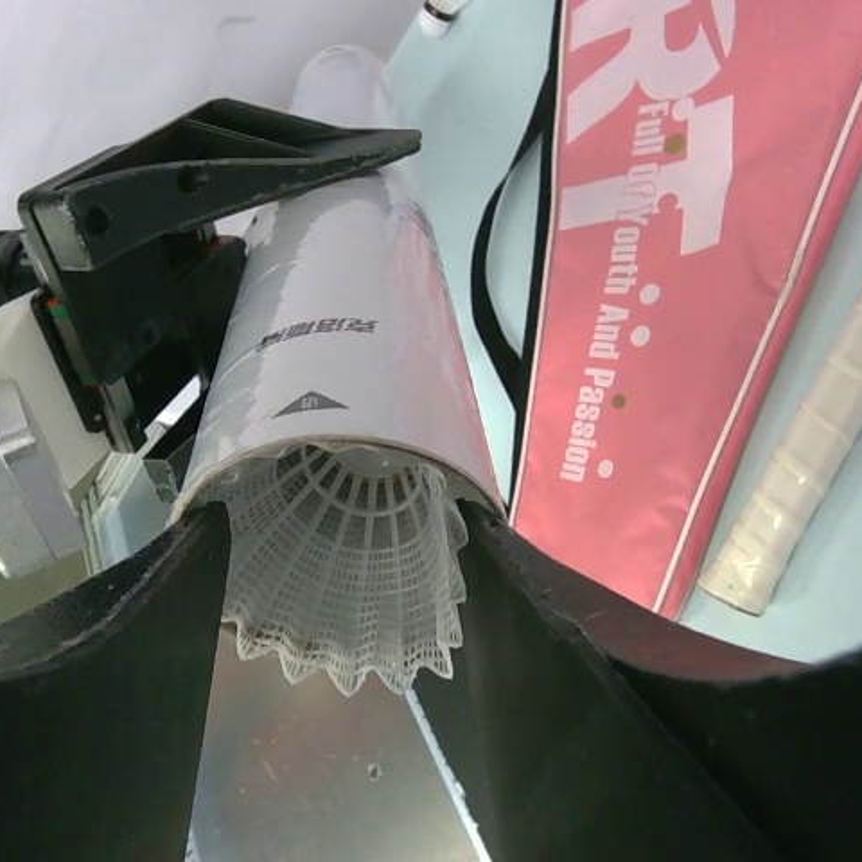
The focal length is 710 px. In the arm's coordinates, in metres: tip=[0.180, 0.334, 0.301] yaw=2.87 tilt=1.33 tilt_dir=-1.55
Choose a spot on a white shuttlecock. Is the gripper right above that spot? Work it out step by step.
White shuttlecock: at (345, 582)
Going straight down, the gripper lands at: (804, 588)
Gap right in the picture ≈ -0.011 m
Gap up in the picture ≈ -0.012 m
Picture right, in the arm's axes = (cos(yaw), sin(yaw)) = (cos(2.87), sin(2.87)) = (-0.963, 0.268)
Picture up, in the arm's axes = (-sin(yaw), cos(yaw)) = (-0.268, -0.963)
Move = gap right * picture right + gap up * picture up = -0.011 * (-0.963, 0.268) + (-0.012) * (-0.268, -0.963) = (0.014, 0.009) m
New position = tip + move = (0.180, 0.334) + (0.014, 0.009) = (0.194, 0.343) m
Distance to move = sqrt(0.014^2 + 0.009^2) = 0.017 m
Lined up (within 0.02 m)? 0.017 < 0.02, so yes
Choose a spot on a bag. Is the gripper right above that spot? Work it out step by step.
Bag: at (704, 130)
Going straight down, the gripper lands at: (804, 588)
Gap right in the picture ≈ 0.003 m
Gap up in the picture ≈ 0.245 m
Picture right, in the arm's axes = (cos(yaw), sin(yaw)) = (cos(2.87), sin(2.87)) = (-0.963, 0.268)
Picture up, in the arm's axes = (-sin(yaw), cos(yaw)) = (-0.268, -0.963)
Move = gap right * picture right + gap up * picture up = 0.003 * (-0.963, 0.268) + 0.245 * (-0.268, -0.963) = (-0.069, -0.235) m
New position = tip + move = (0.180, 0.334) + (-0.069, -0.235) = (0.111, 0.099) m
Distance to move = sqrt((-0.069)^2 + (-0.235)^2) = 0.245 m
Lined up (within 0.02 m)? 0.245 >= 0.02, so no
